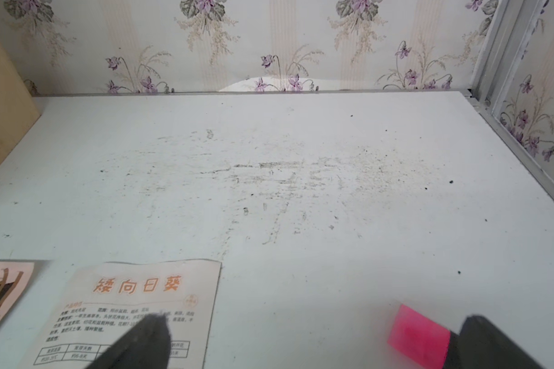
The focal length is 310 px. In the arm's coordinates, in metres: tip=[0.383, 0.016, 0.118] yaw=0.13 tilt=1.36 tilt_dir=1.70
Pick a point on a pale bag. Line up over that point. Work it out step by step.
Pale bag: pixel (143, 285)
Where the gripper would land: below the image
Gap right in the image ≈ -0.124 m
Gap up in the image ≈ 0.079 m
Image right, in the arm's axes = (cos(yaw), sin(yaw)) = (cos(0.13), sin(0.13)) = (0.992, 0.130)
Image up, in the arm's axes = (-sin(yaw), cos(yaw)) = (-0.130, 0.992)
Move = gap right × image right + gap up × image up = -0.124 × (0.992, 0.130) + 0.079 × (-0.130, 0.992) = (-0.133, 0.062) m
New position = tip + move = (0.383, 0.016) + (-0.133, 0.062) = (0.250, 0.078) m
Length of the move = √((-0.133)² + 0.062²) = 0.147 m
Already lined up (within 0.02 m)? 0.147 ≥ 0.02, so no
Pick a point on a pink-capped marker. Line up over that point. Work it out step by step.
Pink-capped marker: pixel (418, 339)
Where the gripper would land: below the image
Gap right in the image ≈ 0.068 m
Gap up in the image ≈ 0.042 m
Image right, in the arm's axes = (cos(yaw), sin(yaw)) = (cos(0.13), sin(0.13)) = (0.992, 0.130)
Image up, in the arm's axes = (-sin(yaw), cos(yaw)) = (-0.130, 0.992)
Move = gap right × image right + gap up × image up = 0.068 × (0.992, 0.130) + 0.042 × (-0.130, 0.992) = (0.062, 0.051) m
New position = tip + move = (0.383, 0.016) + (0.062, 0.051) = (0.445, 0.067) m
Length of the move = √(0.062² + 0.051²) = 0.080 m
Already lined up (within 0.02 m)? 0.080 ≥ 0.02, so no
